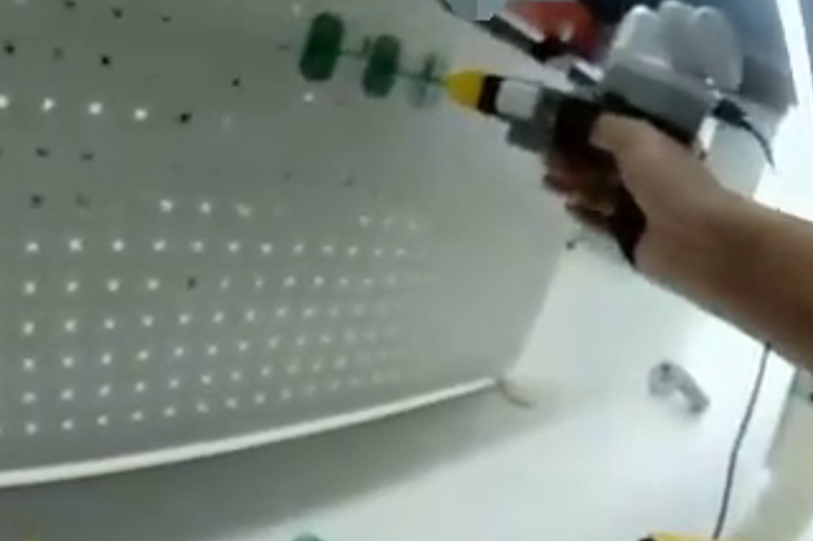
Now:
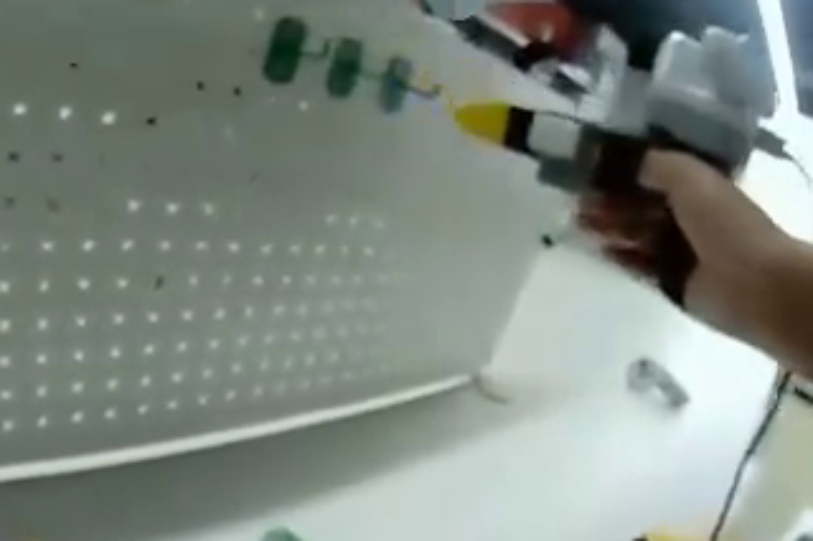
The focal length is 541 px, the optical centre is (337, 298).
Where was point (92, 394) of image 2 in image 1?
[119, 397]
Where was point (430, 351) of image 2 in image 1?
[457, 354]
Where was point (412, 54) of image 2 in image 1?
[439, 51]
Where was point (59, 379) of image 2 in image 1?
[86, 382]
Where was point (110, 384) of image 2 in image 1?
[138, 387]
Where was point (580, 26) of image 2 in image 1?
[598, 25]
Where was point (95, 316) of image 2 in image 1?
[124, 317]
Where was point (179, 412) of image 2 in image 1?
[207, 415]
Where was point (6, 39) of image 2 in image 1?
[35, 31]
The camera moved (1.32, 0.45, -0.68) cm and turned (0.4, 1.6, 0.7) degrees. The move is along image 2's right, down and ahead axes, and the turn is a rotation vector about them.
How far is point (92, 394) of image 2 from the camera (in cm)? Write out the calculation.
Same point in image 1: (119, 397)
Lens distortion: too large to triangulate
Depth ≈ 34.4 cm
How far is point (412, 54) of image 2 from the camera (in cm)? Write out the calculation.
Same point in image 1: (439, 51)
Lens distortion: too large to triangulate
Depth ≈ 38.1 cm
